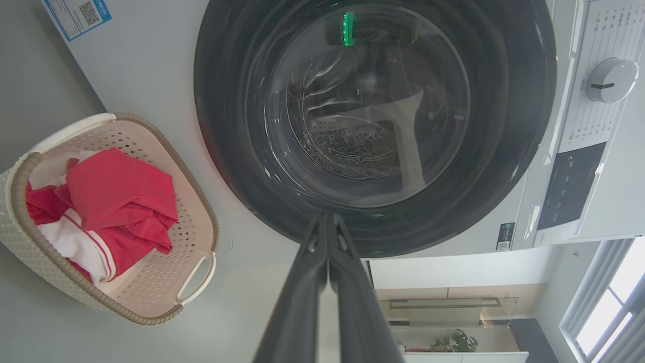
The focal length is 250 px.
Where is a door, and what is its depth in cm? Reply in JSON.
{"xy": [232, 152], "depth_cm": 35.2}
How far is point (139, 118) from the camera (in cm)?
33.8
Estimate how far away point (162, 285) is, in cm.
40.9
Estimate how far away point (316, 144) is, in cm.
42.2
